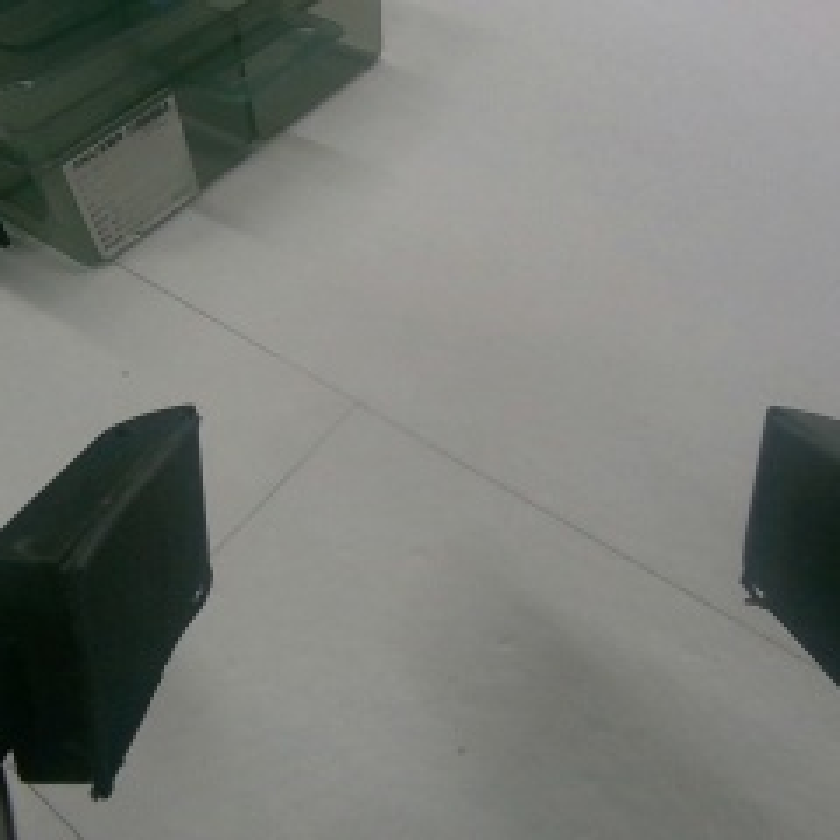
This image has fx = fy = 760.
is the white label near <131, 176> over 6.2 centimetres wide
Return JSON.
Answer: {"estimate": false}
